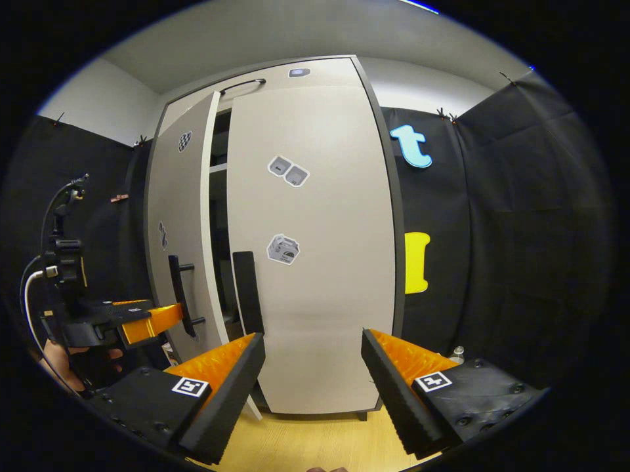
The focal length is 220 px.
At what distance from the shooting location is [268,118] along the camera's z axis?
1.117 feet

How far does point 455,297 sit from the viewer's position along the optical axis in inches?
35.80

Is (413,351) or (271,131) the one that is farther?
(271,131)

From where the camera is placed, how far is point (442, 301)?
919 mm

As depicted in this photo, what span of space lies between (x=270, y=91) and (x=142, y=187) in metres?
0.976

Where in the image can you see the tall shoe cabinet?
(305, 71)

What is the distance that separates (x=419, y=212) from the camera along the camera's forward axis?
36.25 inches

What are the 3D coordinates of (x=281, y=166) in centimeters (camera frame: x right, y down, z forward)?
(-5.6, -13.6, 33.8)

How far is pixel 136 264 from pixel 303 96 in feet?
3.659

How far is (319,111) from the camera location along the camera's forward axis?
329mm

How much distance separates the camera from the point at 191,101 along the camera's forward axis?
0.366m

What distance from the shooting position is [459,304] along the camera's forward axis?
905mm

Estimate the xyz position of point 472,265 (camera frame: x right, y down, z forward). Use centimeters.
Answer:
(83.6, 17.1, 86.8)

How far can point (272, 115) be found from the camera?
34.0 centimetres

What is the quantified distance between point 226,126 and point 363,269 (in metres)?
0.485

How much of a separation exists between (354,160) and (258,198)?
0.585ft

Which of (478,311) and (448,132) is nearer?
(478,311)

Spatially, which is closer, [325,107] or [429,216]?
[325,107]
